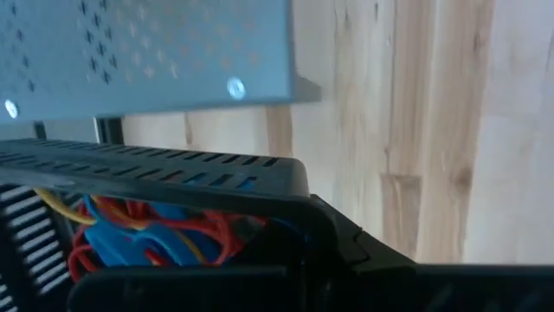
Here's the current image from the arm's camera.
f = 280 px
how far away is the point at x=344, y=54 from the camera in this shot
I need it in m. roughly 0.273 m
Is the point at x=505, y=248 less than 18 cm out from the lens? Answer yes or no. no
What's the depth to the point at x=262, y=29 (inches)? roughly 5.5 in
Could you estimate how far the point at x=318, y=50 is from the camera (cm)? roughly 27.9 cm
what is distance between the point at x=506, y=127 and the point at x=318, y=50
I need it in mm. roughly 186 mm
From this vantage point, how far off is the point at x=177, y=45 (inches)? roughly 6.1 in
